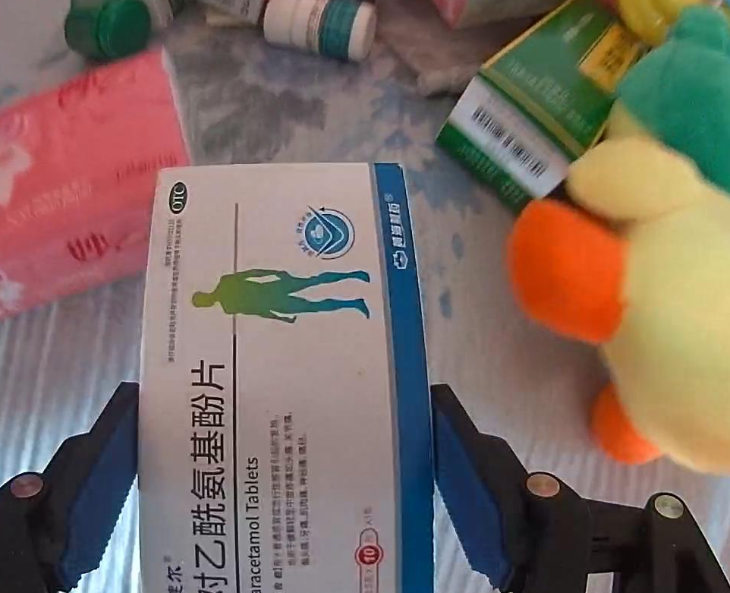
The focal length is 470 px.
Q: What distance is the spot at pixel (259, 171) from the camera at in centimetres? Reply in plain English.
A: About 12.0 centimetres from the camera.
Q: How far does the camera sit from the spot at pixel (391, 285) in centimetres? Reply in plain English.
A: I'd say 11.5 centimetres.
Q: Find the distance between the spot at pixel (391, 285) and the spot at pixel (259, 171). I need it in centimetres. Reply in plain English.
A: I'd say 4.6 centimetres.
